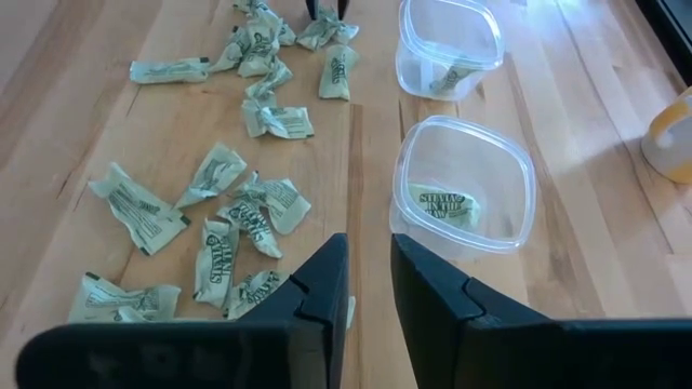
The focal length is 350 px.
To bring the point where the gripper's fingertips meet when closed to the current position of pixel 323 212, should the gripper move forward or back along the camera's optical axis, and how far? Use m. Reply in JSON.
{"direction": "forward", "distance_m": 0.138}

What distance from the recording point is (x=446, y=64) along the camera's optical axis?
27.2 centimetres

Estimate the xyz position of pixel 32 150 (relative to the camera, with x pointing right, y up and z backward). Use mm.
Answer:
(-205, 28, -229)

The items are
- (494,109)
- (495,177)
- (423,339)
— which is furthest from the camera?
(494,109)

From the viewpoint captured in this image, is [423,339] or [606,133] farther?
[606,133]

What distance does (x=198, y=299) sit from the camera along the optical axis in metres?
0.197

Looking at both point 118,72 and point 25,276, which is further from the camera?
point 118,72

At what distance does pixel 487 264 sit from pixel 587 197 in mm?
126

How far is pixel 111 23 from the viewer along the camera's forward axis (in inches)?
11.59

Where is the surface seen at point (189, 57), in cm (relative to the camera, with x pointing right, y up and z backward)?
(-12.9, 11.3, -29.2)

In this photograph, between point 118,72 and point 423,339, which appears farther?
point 118,72

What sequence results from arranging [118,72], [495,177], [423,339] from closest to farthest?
[423,339]
[495,177]
[118,72]

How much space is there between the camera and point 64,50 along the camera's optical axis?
0.272m

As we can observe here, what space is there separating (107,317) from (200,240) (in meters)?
0.062

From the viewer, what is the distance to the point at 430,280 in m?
0.075

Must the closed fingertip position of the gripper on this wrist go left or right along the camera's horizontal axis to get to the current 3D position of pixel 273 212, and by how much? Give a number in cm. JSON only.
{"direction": "left", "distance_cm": 5.7}

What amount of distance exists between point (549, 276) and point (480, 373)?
24.3cm

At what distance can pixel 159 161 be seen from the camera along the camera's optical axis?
0.242m

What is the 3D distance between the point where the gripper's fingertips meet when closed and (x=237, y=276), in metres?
0.135

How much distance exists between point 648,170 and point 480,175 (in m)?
0.201

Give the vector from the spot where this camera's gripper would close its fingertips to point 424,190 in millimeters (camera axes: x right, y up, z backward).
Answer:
(47, 20, -147)

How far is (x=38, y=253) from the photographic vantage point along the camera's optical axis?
201mm

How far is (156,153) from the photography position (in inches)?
9.63

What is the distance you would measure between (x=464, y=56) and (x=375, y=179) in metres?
0.118

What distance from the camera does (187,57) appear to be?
29.2 cm

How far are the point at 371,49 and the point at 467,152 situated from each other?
15.5 cm

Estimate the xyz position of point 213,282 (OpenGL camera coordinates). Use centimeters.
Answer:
(-7.5, -5.1, -20.2)
